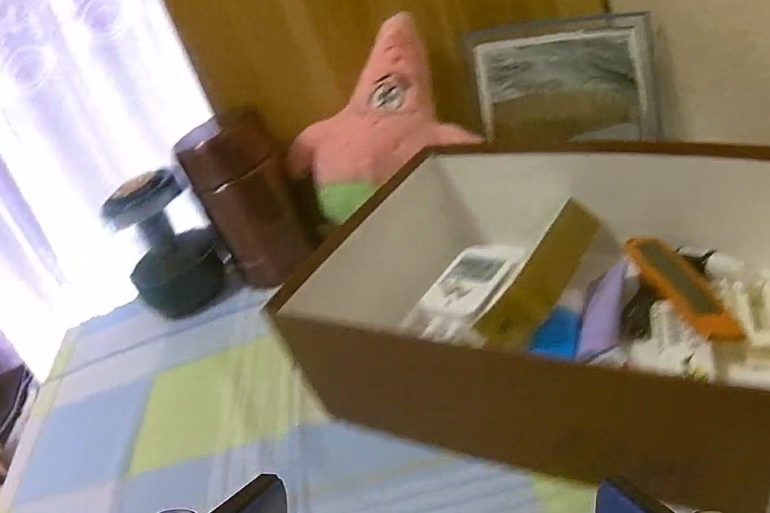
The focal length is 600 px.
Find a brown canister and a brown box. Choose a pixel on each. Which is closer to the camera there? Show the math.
Brown canister: pixel (231, 164), depth: about 59.5 cm
Brown box: pixel (694, 443), depth: about 28.3 cm
Compare the depths: 28.3 < 59.5
Closer: brown box
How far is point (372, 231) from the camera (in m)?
0.504
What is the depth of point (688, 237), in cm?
47.6
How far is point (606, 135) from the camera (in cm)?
62.2
